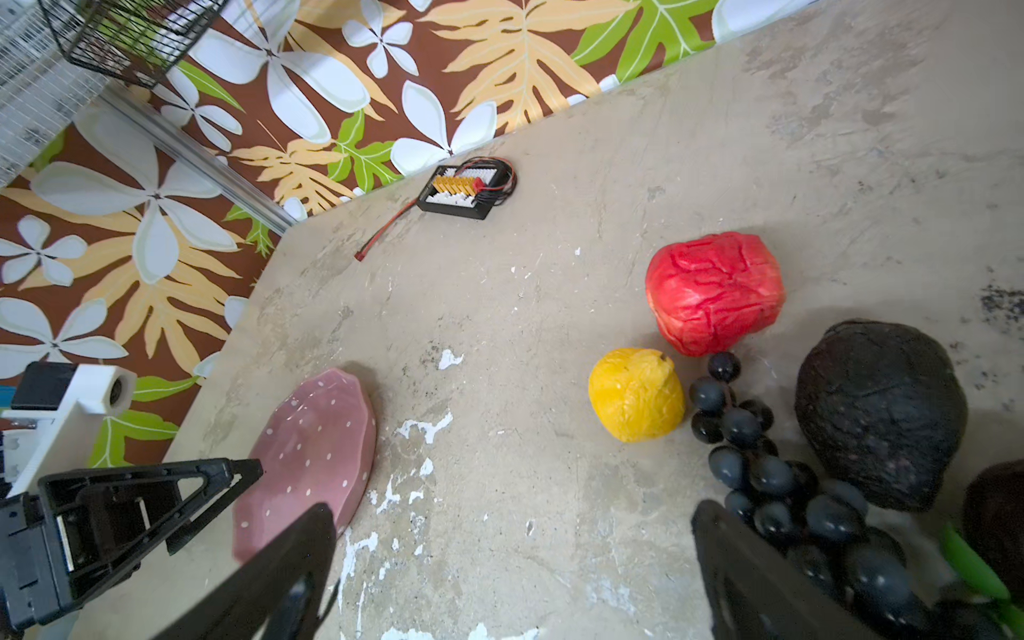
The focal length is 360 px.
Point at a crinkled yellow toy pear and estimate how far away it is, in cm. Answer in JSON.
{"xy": [634, 381], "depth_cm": 21.2}
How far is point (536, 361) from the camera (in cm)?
31.2
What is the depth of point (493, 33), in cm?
44.8
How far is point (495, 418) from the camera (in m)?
0.305
